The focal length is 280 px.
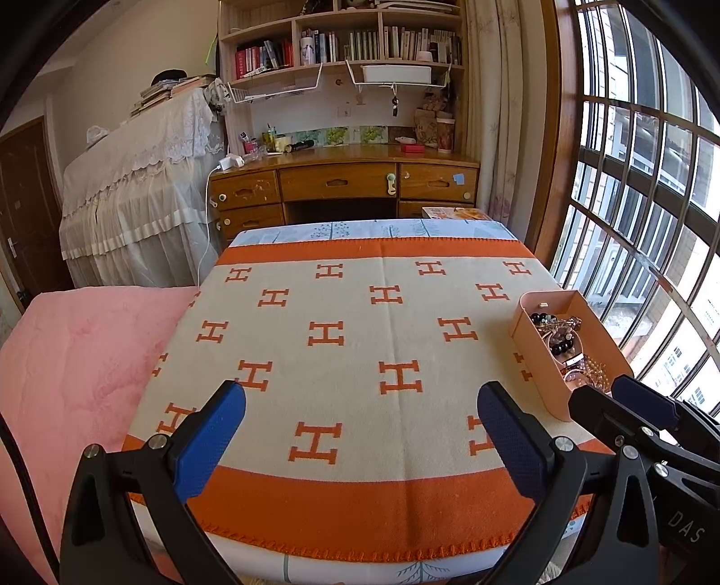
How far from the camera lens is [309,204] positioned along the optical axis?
3.835 feet

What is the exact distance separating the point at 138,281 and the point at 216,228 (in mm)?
605

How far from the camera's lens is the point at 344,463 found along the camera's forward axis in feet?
0.743

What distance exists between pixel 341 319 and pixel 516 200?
39.48 inches

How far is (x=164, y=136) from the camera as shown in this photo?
3.075 ft

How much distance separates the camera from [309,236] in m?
0.582

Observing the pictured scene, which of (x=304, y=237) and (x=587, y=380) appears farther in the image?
(x=304, y=237)

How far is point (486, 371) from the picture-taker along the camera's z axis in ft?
0.969

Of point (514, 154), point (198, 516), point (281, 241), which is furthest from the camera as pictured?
point (514, 154)

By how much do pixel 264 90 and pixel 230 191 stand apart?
27.27 inches

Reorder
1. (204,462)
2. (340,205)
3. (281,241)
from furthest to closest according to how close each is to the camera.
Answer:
(340,205), (281,241), (204,462)

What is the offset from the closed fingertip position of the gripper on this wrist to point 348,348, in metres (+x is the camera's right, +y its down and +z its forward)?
(-0.012, 0.018, 0.207)

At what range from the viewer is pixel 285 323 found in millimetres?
377

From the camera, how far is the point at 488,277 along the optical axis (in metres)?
0.438

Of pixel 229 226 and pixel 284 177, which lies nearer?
pixel 284 177

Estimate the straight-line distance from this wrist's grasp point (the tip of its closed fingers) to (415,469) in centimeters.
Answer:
15.3

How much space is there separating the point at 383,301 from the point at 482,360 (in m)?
0.165

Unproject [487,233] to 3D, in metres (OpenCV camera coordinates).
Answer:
(0.296, -0.164, 0.572)

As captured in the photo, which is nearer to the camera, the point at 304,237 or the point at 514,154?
the point at 304,237

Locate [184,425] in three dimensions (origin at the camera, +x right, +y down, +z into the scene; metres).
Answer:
(-0.058, 0.040, 0.073)

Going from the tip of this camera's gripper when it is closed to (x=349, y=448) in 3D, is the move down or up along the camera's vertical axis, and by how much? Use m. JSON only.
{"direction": "down", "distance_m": 0.101}

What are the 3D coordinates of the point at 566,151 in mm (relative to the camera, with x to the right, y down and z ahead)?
(691, -511, 617)

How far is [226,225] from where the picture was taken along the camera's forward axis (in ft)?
3.889

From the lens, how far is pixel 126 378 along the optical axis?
17.43 inches

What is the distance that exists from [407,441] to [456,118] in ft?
4.871

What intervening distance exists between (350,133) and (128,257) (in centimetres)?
145.1

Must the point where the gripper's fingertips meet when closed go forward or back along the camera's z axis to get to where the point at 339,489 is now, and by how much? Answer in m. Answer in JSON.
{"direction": "forward", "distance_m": 0.076}
